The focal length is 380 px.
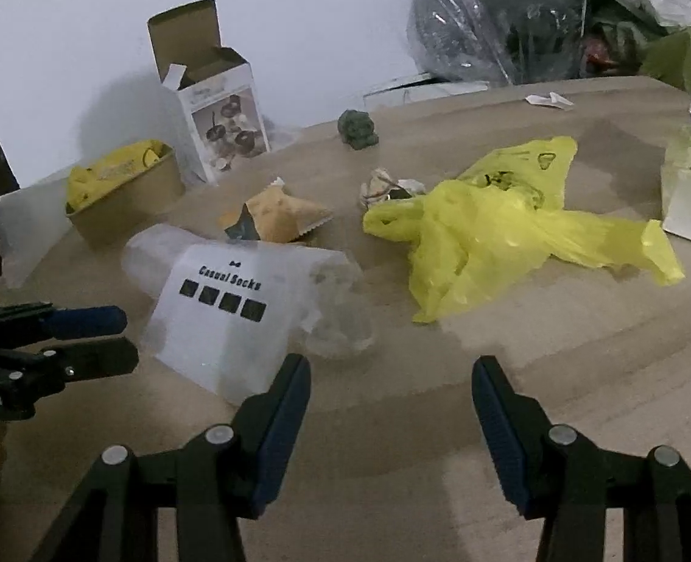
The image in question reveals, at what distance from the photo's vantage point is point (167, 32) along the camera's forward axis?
0.335m

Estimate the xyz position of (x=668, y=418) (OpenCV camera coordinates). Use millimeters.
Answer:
(139, 64, 109)

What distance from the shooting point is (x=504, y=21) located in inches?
19.97

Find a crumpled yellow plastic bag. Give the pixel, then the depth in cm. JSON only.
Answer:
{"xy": [481, 234], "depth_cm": 17.3}

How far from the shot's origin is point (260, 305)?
19.2 cm

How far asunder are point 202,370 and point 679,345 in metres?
0.252

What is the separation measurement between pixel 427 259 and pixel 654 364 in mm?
131

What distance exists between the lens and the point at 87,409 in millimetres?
203

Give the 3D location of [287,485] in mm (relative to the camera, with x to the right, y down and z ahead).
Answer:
(-28, 90, 146)

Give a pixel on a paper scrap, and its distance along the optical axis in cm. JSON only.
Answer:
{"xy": [551, 100], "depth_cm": 38.6}

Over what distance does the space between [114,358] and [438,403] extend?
0.160 metres

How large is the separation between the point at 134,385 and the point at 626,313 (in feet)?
0.976

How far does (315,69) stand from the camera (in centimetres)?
65.9

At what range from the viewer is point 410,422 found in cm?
15.5

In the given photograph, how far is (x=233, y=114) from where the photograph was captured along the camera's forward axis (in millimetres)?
390

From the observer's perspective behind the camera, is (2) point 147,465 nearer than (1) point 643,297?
Yes

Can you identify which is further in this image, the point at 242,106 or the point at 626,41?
the point at 626,41

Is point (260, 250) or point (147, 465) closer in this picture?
point (147, 465)

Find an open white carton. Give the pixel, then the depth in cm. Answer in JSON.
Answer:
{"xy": [216, 119], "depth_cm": 38.0}

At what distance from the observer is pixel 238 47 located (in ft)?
1.934
